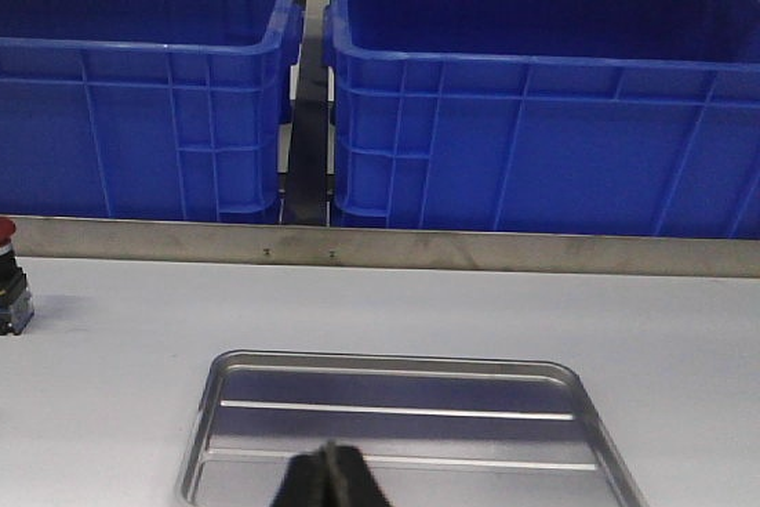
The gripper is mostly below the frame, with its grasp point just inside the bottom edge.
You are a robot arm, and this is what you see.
- Determine the left-right offset of the tray seen at <476, 445> from the fingertips. I need it in centimetres. A rough figure will do.
- 9 cm right
- The tray seen at <476, 445> is how far from the camera (centimetres)? A rough figure will do.
- About 39 cm
